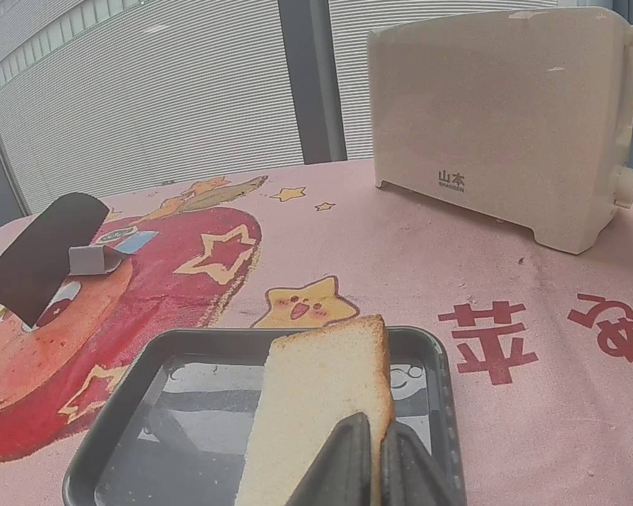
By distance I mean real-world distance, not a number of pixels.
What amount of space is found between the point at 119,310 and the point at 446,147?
28.6 centimetres

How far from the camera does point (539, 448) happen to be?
0.091m

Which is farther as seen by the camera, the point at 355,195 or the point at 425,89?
the point at 355,195

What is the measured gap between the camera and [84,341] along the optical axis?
0.207 meters

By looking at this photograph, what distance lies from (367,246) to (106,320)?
0.674 ft

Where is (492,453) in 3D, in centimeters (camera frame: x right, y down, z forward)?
(6.3, 7.7, 9.7)

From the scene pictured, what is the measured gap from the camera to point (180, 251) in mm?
298

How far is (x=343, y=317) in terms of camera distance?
181 millimetres

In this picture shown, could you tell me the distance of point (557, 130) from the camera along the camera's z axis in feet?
0.521

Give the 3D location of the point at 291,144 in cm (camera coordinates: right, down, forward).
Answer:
(-7.6, -30.5, 89.4)

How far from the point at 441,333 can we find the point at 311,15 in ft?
2.291

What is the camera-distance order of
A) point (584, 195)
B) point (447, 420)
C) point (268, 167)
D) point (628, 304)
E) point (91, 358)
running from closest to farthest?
point (447, 420)
point (628, 304)
point (584, 195)
point (91, 358)
point (268, 167)

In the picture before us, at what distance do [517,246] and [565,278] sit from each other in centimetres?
4.7

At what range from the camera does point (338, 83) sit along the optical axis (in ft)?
2.388

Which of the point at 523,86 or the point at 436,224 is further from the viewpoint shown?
the point at 436,224

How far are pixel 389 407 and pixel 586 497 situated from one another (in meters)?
0.083

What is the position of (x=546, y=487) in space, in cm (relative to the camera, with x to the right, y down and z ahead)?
(7.7, 8.4, 7.9)

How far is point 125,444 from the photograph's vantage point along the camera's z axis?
129 mm

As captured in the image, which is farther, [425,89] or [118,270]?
[118,270]

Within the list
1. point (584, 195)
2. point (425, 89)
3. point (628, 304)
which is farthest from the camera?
point (425, 89)

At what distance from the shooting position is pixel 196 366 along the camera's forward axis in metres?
0.165

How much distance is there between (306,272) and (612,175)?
0.227 meters

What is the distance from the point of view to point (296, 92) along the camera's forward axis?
26.41 inches
